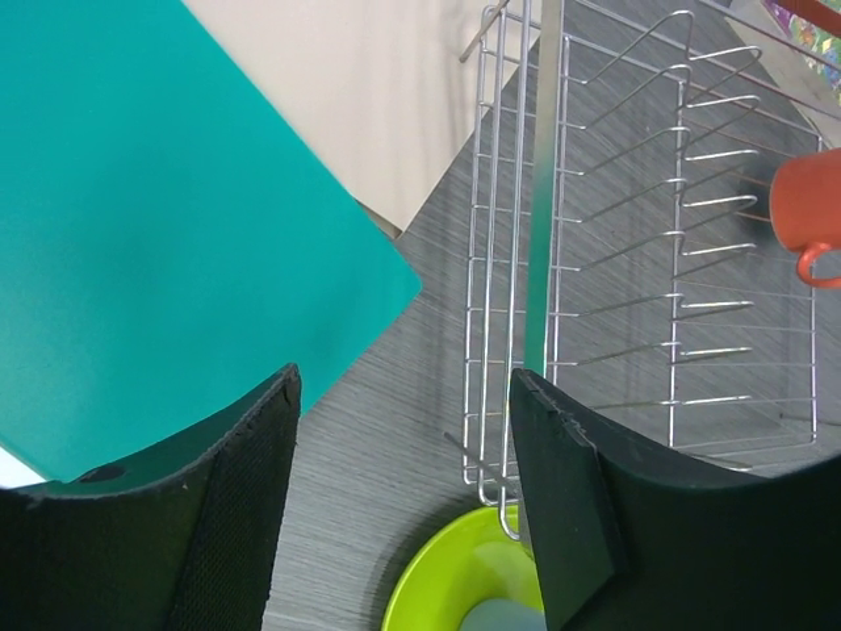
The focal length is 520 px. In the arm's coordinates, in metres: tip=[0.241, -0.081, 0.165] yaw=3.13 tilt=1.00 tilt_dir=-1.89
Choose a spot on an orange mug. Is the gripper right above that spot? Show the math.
Orange mug: at (807, 183)
Where the gripper would land: (297, 365)
Error right in the image ≈ 0.384 m
Error up in the image ≈ 0.138 m
Image right, in the arm's axes = (cos(yaw), sin(yaw)) = (cos(3.13), sin(3.13)) = (-1.000, 0.012)
Image up, in the arm's axes = (-sin(yaw), cos(yaw)) = (-0.012, -1.000)
Move = error right × image right + error up × image up = 0.384 × (-1.000, 0.012) + 0.138 × (-0.012, -1.000) = (-0.386, -0.133) m
Goal = tip + move = (0.241, -0.081) + (-0.386, -0.133) = (-0.145, -0.214) m
Length of the move = √((-0.386)² + (-0.133)²) = 0.408 m
Lined up (within 0.02 m)? 0.408 ≥ 0.02, so no
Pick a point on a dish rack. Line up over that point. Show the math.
Dish rack: at (661, 308)
Where the gripper would land: (297, 365)
Error right in the image ≈ 0.288 m
Error up in the image ≈ 0.041 m
Image right, in the arm's axes = (cos(yaw), sin(yaw)) = (cos(3.13), sin(3.13)) = (-1.000, 0.012)
Image up, in the arm's axes = (-sin(yaw), cos(yaw)) = (-0.012, -1.000)
Move = error right × image right + error up × image up = 0.288 × (-1.000, 0.012) + 0.041 × (-0.012, -1.000) = (-0.288, -0.038) m
Goal = tip + move = (0.241, -0.081) + (-0.288, -0.038) = (-0.047, -0.119) m
Length of the move = √((-0.288)² + (-0.038)²) = 0.290 m
Lined up before moving (within 0.02 m)? 0.290 ≥ 0.02, so no
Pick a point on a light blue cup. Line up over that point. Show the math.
Light blue cup: at (513, 611)
Where the gripper would land: (297, 365)
Error right in the image ≈ 0.129 m
Error up in the image ≈ -0.151 m
Image right, in the arm's axes = (cos(yaw), sin(yaw)) = (cos(3.13), sin(3.13)) = (-1.000, 0.012)
Image up, in the arm's axes = (-sin(yaw), cos(yaw)) = (-0.012, -1.000)
Move = error right × image right + error up × image up = 0.129 × (-1.000, 0.012) + (-0.151) × (-0.012, -1.000) = (-0.127, 0.153) m
Goal = tip + move = (0.241, -0.081) + (-0.127, 0.153) = (0.114, 0.072) m
Length of the move = √((-0.127)² + 0.153²) = 0.199 m
Lined up before moving (within 0.02 m)? 0.199 ≥ 0.02, so no
